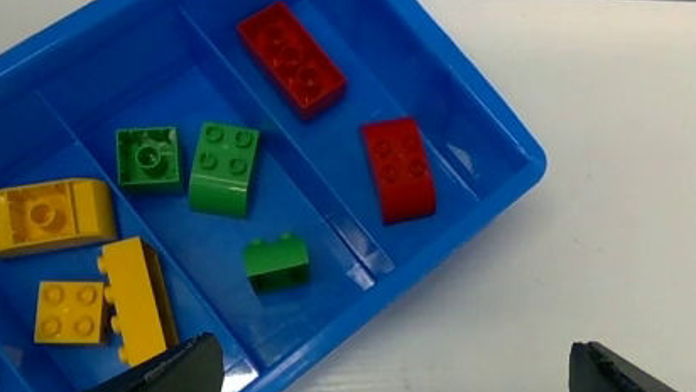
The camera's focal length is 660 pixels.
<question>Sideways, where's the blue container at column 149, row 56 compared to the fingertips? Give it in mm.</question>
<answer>144 mm left.</answer>
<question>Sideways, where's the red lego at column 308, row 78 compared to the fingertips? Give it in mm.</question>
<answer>63 mm left.</answer>
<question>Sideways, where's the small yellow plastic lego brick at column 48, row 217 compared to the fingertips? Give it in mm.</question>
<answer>192 mm left.</answer>
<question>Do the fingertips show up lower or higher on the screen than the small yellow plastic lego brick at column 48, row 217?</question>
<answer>Lower.</answer>
